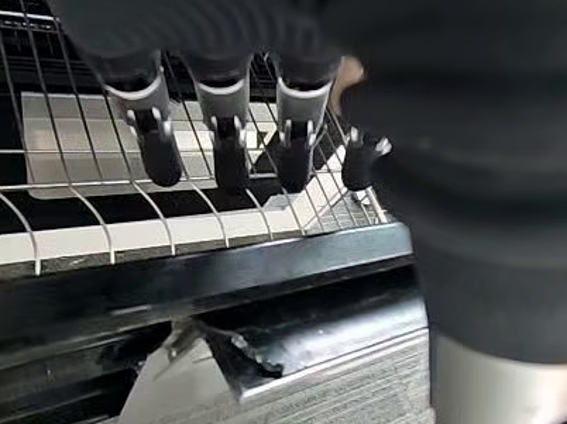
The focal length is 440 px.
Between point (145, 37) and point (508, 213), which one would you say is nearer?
point (508, 213)

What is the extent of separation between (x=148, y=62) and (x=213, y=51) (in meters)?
0.054

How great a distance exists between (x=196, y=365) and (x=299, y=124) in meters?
0.140

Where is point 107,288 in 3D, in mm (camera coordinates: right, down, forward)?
(-52, 23, 130)

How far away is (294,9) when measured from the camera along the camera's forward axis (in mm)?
67

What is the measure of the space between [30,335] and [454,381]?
0.107 metres

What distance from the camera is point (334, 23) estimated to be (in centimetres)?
6.2

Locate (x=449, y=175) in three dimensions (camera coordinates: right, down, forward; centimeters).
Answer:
(2.3, -0.5, 6.2)

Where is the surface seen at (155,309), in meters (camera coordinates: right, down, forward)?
(-0.040, 0.031, 0.136)

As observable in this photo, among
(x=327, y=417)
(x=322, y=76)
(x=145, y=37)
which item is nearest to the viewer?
(x=145, y=37)

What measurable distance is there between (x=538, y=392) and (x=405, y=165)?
0.045 m

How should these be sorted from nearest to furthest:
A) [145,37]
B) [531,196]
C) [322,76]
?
[531,196]
[145,37]
[322,76]

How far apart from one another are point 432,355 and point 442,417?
0.017m

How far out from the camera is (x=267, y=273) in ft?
0.518

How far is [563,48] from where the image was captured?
4.5cm

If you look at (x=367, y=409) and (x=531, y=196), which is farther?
(x=367, y=409)

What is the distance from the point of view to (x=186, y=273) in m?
0.146

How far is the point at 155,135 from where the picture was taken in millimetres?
162

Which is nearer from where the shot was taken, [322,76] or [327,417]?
[322,76]

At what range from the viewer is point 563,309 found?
0.203ft

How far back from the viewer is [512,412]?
0.075 meters

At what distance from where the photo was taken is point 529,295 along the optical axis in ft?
0.203
